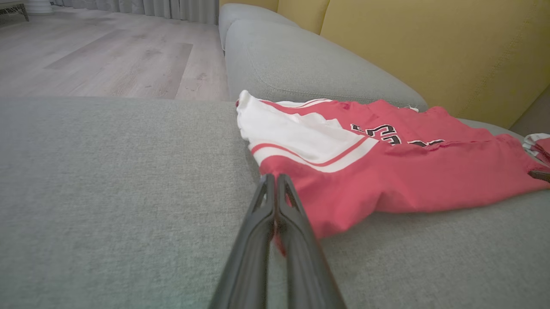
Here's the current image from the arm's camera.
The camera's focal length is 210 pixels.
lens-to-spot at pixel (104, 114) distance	21.8 centimetres
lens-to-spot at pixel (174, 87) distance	113.2 centimetres
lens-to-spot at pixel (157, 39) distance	180.7 centimetres
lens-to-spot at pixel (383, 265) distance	12.8 centimetres
